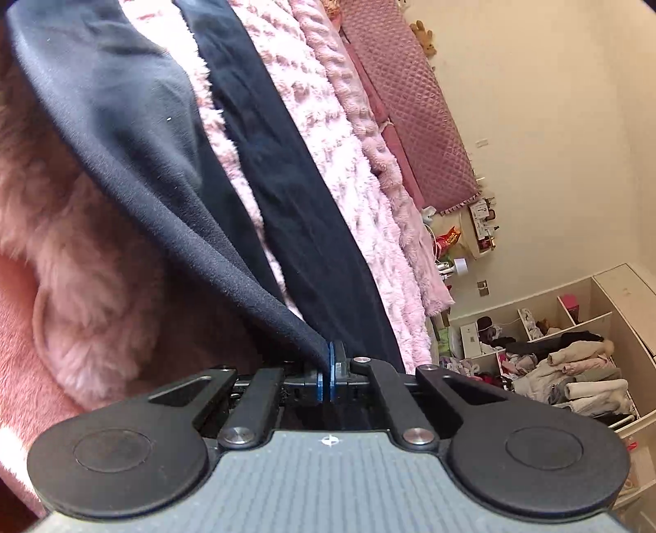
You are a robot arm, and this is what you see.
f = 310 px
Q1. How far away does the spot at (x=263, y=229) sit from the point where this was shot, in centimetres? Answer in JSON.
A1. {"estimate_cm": 29}

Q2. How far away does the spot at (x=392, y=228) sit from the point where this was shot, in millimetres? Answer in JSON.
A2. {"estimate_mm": 850}

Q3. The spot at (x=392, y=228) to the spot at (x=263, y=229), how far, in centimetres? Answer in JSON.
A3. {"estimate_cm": 62}

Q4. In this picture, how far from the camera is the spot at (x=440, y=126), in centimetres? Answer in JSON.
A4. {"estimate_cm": 185}

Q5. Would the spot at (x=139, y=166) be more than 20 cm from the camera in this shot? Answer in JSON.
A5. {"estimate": false}

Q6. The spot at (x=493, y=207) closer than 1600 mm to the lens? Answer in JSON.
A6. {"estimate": false}

